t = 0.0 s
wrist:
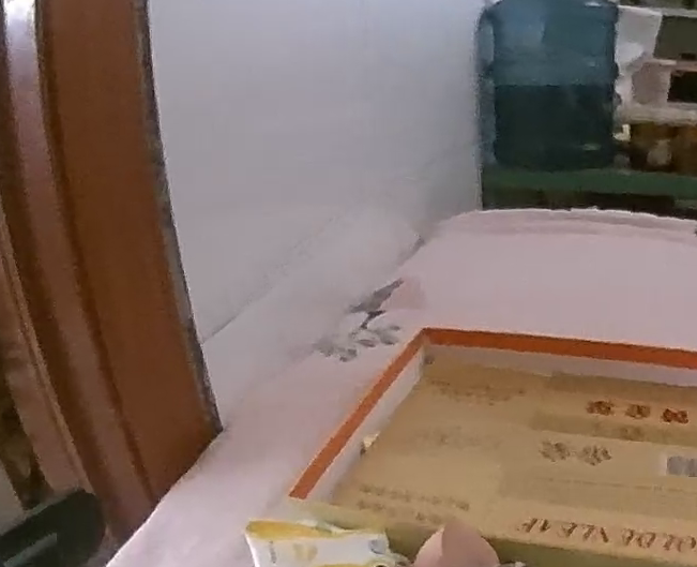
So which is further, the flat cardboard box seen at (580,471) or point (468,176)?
point (468,176)
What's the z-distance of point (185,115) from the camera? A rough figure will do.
19 in
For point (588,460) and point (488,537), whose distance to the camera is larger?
point (588,460)
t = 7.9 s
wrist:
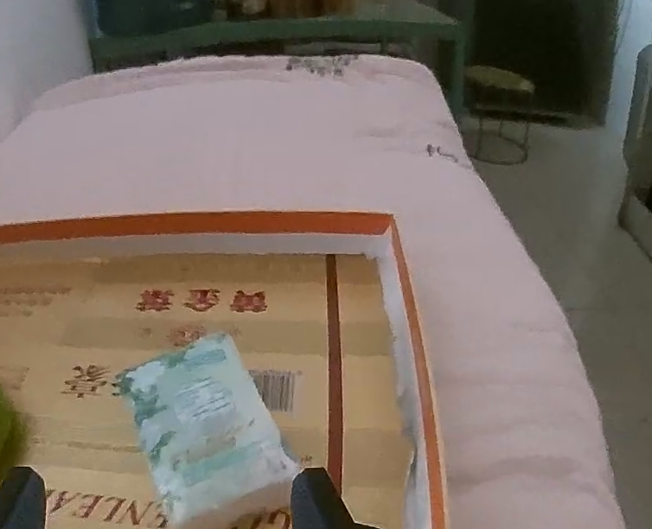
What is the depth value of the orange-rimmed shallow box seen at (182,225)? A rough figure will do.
13 in
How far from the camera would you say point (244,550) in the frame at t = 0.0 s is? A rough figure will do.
15 in
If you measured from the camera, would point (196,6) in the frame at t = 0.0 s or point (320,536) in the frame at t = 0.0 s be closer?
point (320,536) in the frame at t = 0.0 s
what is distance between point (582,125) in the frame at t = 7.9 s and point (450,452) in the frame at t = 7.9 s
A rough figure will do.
94 in
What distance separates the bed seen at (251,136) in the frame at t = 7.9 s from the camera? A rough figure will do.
20 in
